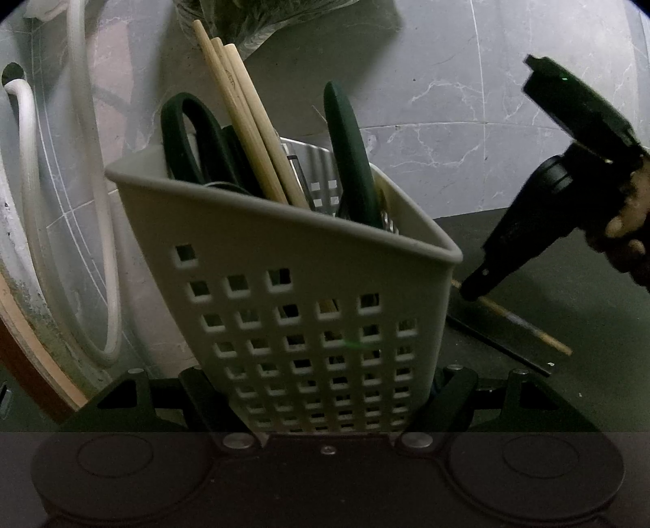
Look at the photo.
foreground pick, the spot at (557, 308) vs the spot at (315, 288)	the spot at (315, 288)
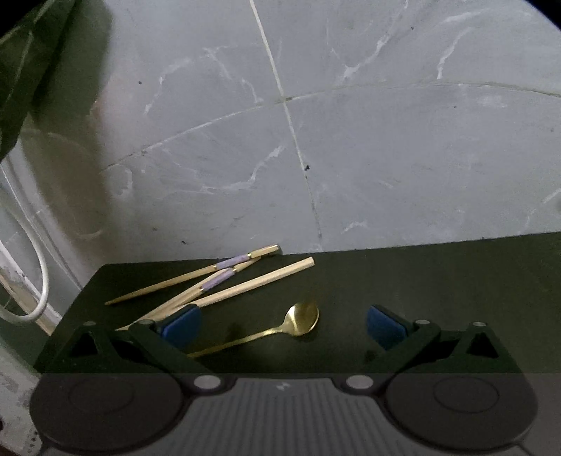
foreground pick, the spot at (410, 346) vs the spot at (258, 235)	the spot at (410, 346)
